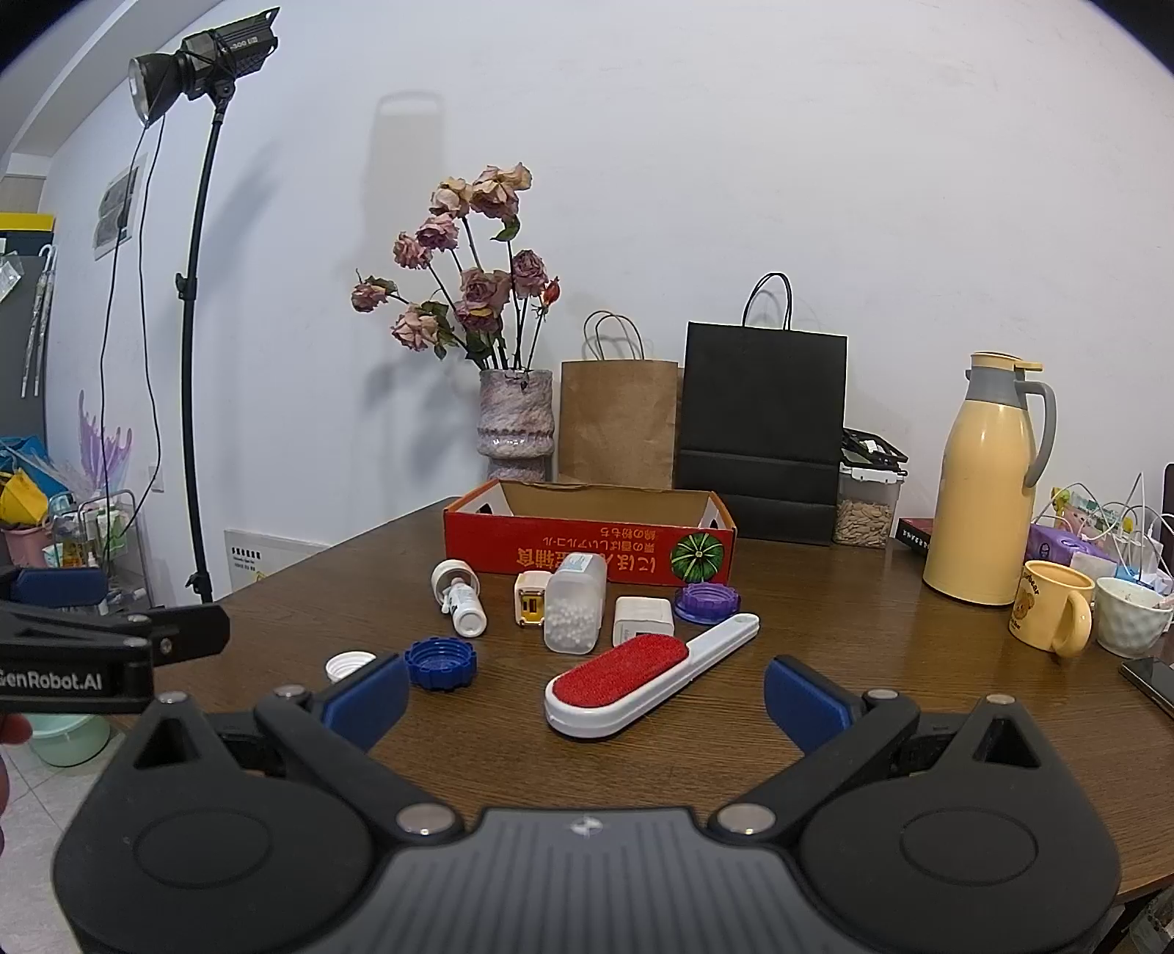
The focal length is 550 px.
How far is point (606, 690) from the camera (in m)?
0.335
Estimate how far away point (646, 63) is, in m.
0.757
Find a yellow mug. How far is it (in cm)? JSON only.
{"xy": [1050, 617], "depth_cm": 41.0}
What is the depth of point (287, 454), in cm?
116.2
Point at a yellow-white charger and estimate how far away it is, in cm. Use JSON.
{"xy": [530, 600], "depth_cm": 48.1}
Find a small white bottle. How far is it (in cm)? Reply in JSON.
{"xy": [461, 599], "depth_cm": 47.2}
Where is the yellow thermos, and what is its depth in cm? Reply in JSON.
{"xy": [980, 478], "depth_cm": 53.0}
